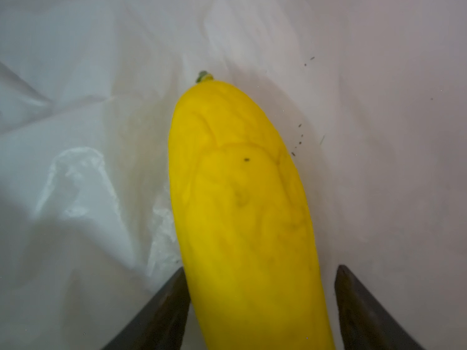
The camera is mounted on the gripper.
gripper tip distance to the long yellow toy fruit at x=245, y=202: 4.6 cm
